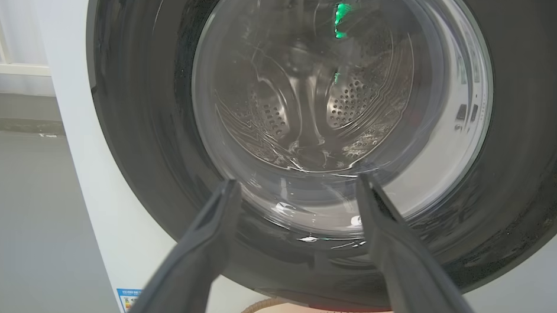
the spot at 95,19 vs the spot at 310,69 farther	the spot at 310,69
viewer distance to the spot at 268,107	35.8 cm
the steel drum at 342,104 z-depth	35.5 cm
